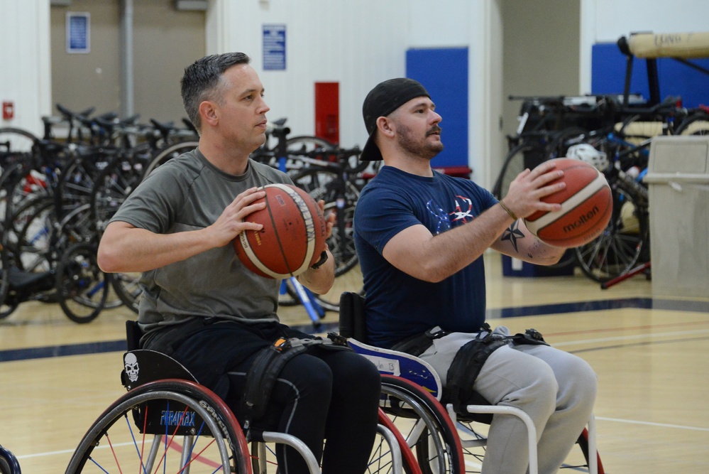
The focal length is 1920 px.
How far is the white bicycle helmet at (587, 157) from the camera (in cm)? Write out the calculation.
Endpoints: (568, 148), (609, 165)
Actual size ≈ 34.7 cm
Size in pixels = sqrt((609 - 568)^2 + (165 - 148)^2) = 44 px
Depth = focal length * actual size / size in pixels = 1920 * 34.7 / 44 = 1514.2 cm
